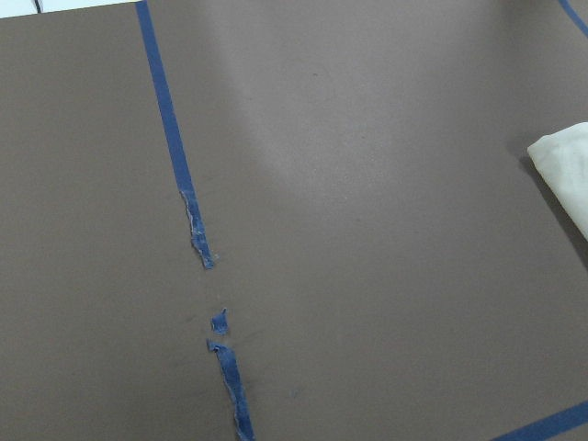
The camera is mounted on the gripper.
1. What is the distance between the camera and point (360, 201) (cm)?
29.8 cm
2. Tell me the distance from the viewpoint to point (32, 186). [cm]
28.3 cm
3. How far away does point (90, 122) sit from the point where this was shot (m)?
0.309 m
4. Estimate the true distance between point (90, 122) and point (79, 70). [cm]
5.4 cm
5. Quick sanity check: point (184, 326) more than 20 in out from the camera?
No
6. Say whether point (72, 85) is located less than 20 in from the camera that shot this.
Yes
